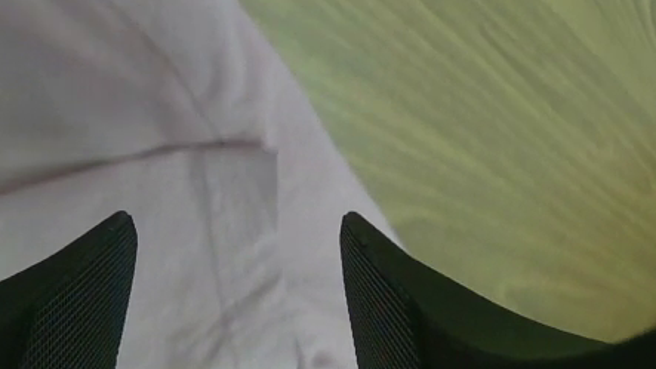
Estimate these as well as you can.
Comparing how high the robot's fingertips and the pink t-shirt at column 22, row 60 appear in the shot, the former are lower.
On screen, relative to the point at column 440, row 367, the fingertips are higher.
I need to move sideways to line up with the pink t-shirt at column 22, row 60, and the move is 58 mm to the left.
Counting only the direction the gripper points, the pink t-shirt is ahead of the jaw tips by 39 mm.
